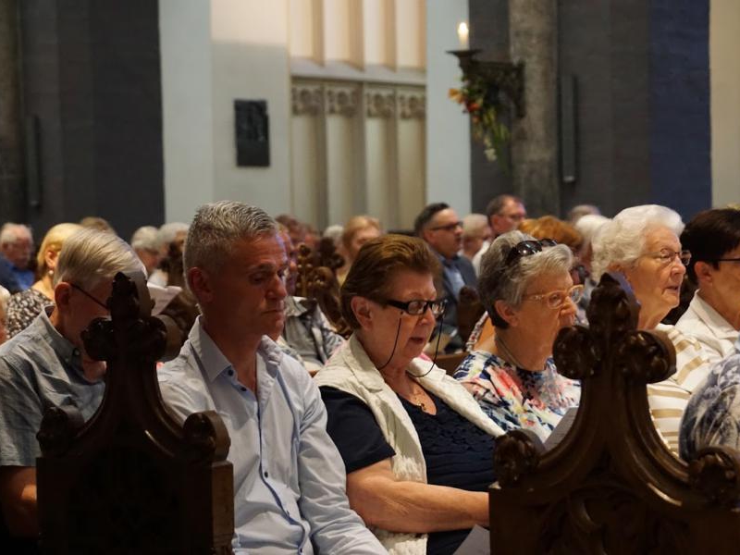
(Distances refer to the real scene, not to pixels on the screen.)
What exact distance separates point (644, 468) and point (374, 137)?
85.9 ft

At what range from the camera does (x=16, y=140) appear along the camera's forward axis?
2025 cm

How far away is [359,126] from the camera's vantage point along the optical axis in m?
29.0

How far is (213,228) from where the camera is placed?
16.6 ft

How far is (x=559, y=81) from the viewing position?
55.9 ft

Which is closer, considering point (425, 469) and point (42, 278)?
point (425, 469)

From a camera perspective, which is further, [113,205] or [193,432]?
[113,205]

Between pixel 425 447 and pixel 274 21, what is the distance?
70.9 ft

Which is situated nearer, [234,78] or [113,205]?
[113,205]

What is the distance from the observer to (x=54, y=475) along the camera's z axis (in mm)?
4268

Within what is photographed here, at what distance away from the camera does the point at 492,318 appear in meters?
6.53

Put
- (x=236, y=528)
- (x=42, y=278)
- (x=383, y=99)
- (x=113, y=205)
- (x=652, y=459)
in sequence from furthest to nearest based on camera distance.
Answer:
(x=383, y=99), (x=113, y=205), (x=42, y=278), (x=236, y=528), (x=652, y=459)

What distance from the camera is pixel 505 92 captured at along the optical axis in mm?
16991

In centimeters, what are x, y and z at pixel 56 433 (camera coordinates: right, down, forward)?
(-68, 34, 426)

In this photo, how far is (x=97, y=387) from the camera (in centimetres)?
551

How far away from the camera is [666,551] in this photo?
11.6 feet

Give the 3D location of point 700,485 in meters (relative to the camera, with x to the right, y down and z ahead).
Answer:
(0.58, 0.36, 3.43)

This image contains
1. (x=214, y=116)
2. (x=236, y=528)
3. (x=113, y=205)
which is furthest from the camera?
(x=214, y=116)

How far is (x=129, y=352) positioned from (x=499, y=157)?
13.7 m

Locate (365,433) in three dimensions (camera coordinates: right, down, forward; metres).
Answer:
(-0.01, 0.42, 5.33)

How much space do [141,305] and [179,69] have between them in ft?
65.8

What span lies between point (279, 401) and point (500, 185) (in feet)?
44.5

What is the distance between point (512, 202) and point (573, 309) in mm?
9460
